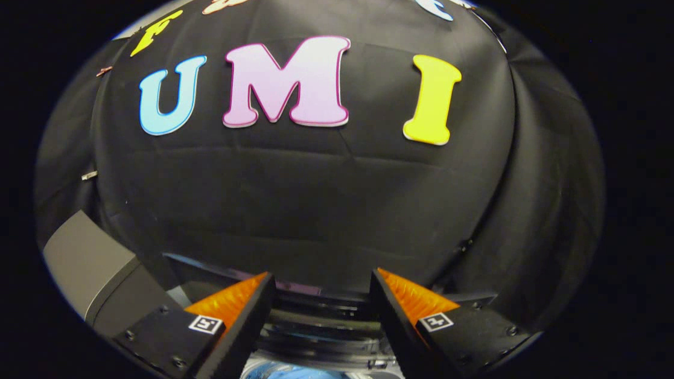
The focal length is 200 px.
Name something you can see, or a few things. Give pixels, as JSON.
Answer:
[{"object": "washing machine", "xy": [318, 361]}]

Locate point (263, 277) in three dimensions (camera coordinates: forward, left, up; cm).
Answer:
(12.7, 5.5, -7.6)

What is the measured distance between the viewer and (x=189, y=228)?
1.967 ft

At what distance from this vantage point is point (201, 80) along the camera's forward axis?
1.350ft

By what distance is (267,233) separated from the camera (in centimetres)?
62.6

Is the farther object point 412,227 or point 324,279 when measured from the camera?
point 324,279

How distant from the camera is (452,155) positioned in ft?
1.78

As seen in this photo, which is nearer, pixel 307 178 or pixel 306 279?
pixel 307 178

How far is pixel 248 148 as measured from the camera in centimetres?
52.0

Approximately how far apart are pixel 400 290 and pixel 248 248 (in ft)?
2.19

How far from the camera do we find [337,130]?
0.51 meters

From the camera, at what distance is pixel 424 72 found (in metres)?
0.44

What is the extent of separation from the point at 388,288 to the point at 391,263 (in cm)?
63.9

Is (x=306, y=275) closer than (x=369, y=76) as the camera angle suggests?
No

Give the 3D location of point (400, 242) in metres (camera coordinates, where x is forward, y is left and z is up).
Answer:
(0.645, -0.227, -0.208)

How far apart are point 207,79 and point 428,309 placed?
28.50 inches

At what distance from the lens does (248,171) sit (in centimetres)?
54.5

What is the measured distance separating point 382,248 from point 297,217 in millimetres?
320
